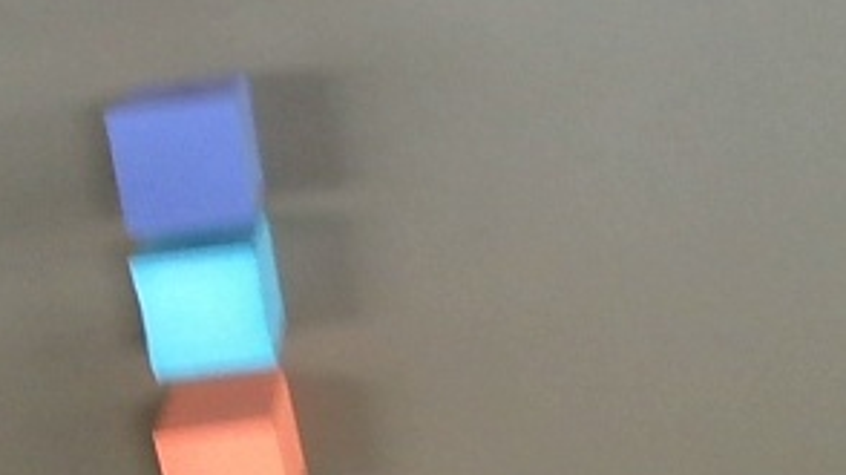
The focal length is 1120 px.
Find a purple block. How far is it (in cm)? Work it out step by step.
Position in the image: (185, 145)
Endpoints: (176, 86), (195, 234)
Apparent span = sqrt((195 - 176)^2 + (234 - 86)^2) = 149 px
Actual span: about 7.0 cm
Distance from the camera = focal length * actual span / apparent span = 1120 * 7.0 / 149 = 52.6 cm
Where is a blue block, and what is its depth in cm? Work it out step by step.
Position in the image: (211, 303)
Endpoints: (198, 242), (226, 371)
Apparent span = sqrt((226 - 198)^2 + (371 - 242)^2) = 132 px
Actual span: about 6.7 cm
Distance from the camera = focal length * actual span / apparent span = 1120 * 6.7 / 132 = 56.8 cm
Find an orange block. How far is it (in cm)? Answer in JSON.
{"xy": [231, 456], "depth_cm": 55.4}
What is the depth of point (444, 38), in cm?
55.1
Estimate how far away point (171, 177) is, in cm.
51.9
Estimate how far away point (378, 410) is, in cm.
60.7
